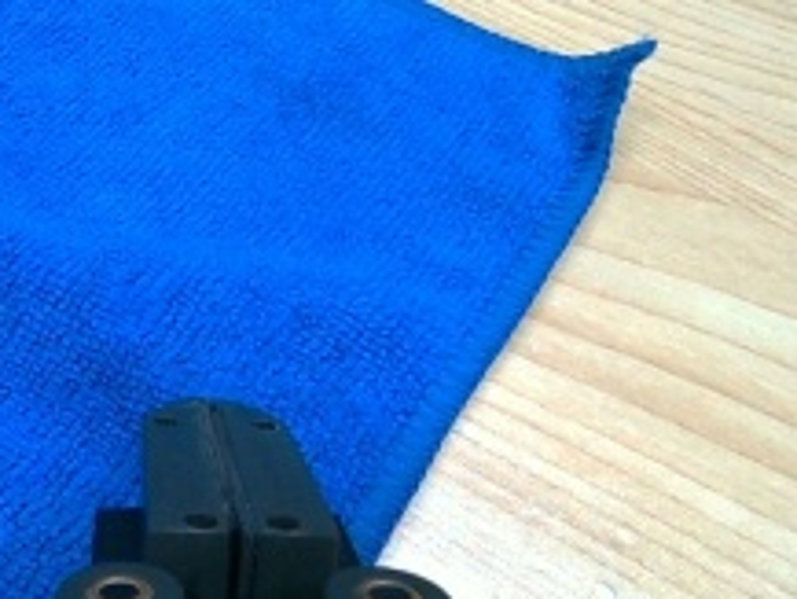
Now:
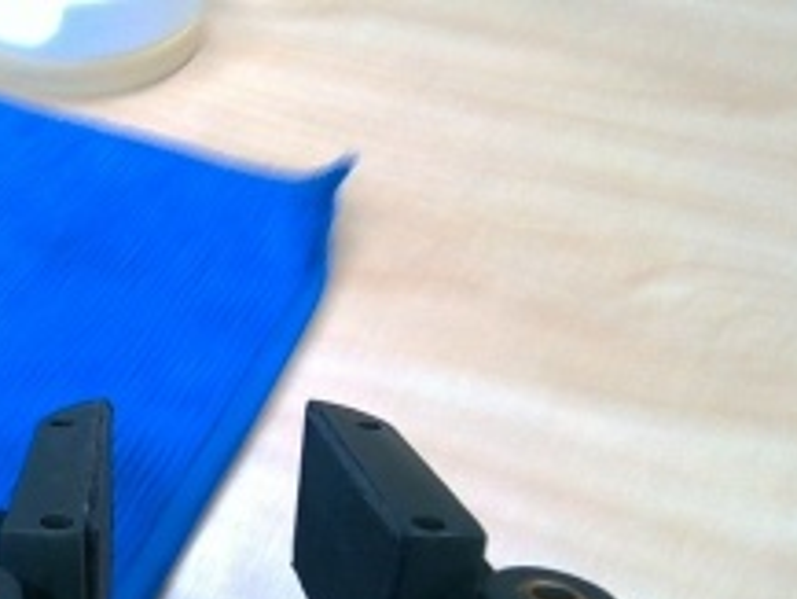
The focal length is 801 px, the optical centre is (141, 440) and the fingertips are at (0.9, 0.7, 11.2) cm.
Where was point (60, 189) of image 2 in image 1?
[303, 28]
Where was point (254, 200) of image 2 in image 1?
[521, 75]
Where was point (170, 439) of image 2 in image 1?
[432, 323]
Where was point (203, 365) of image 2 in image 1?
[463, 249]
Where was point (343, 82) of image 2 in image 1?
out of view
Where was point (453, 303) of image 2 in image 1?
[733, 227]
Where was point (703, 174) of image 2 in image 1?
out of view
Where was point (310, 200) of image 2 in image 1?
[586, 84]
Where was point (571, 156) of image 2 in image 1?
out of view
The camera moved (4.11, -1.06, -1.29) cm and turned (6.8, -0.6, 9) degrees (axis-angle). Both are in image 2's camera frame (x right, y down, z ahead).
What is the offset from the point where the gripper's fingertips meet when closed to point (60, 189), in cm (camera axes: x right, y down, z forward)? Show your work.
In image 1: (303, 28)
Lens distortion: small
With the camera's turn undone = (303, 28) rotated by (-6.8, 0.6, -9) degrees = (247, 121)
Shift in x = 247 - 60 = 187 px
Pixels from centre = 247 - 141 = 106 px
Depth = (focal length × move right - pixels from centre × move ahead) / shift = (801 × 4.11 - 106 × (-1.29)) / 187 = (3292.11 - (-136.74)) / 187 = 3428.85 / 187 = 18.3 cm
Right of the camera = (x - centre x) × depth / focal length = (60 - 141) × 18.3 / 801 = -1.9 cm
Down from the camera = (y - centre y) × depth / focal length = (189 - 440) × 18.3 / 801 = -5.7 cm
Offset = (right, down, depth) - fingertips = (-1.9, -5.7, 18.3) - (0.9, 0.7, 11.2) = (-2.8, -6.4, 7.1) cm
Between the fingers? no
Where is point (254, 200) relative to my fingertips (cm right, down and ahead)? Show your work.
In image 1: (521, 75)
Lens distortion: small
With the camera's turn undone = (521, 75) rotated by (-6.8, 0.6, -9) degrees = (460, 131)
Shift in x = 460 - 254 = 206 px
Pixels from centre = 460 - 141 = 319 px
Depth = (focal length × move right - pixels from centre × move ahead) / shift = (801 × 4.11 - 319 × (-1.29)) / 206 = (3292.11 - (-411.51)) / 206 = 3703.62 / 206 = 18.0 cm
Right of the camera = (x - centre x) × depth / focal length = (254 - 141) × 18.0 / 801 = 2.5 cm
Down from the camera = (y - centre y) × depth / focal length = (200 - 440) × 18.0 / 801 = -5.4 cm
Offset = (right, down, depth) - fingertips = (2.5, -5.4, 18.0) - (0.9, 0.7, 11.2) = (1.6, -6.1, 6.8) cm
Between the fingers? no
